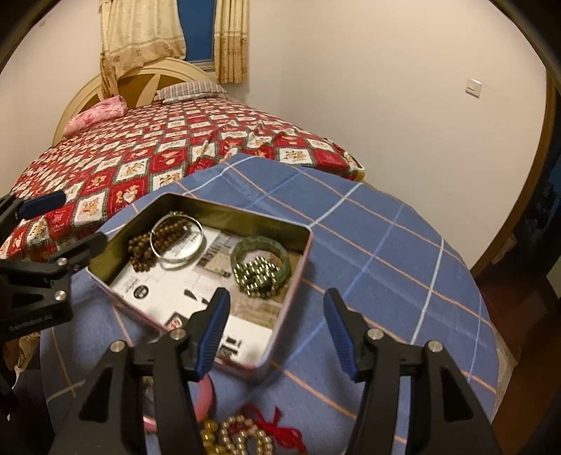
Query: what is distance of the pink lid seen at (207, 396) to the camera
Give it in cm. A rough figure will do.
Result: 13 cm from the camera.
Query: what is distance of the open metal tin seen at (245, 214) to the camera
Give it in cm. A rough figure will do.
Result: 23 cm, roughly.
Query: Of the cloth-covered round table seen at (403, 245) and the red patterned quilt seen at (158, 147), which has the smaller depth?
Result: The cloth-covered round table, I think.
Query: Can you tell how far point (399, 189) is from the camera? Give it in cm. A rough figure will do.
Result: Approximately 123 cm.
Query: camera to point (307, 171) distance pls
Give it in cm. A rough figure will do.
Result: I'd say 38 cm.
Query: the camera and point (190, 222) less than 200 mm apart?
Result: No.
